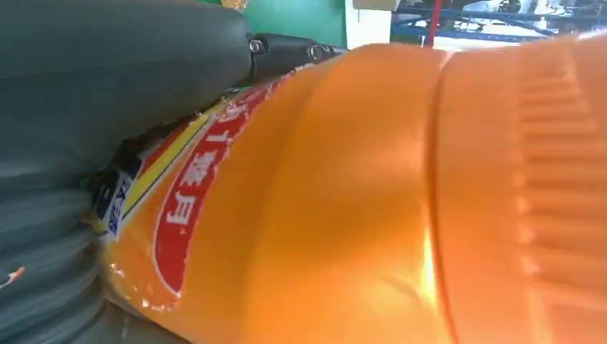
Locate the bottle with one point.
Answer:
[373, 201]

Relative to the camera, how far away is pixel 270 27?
1.771 ft
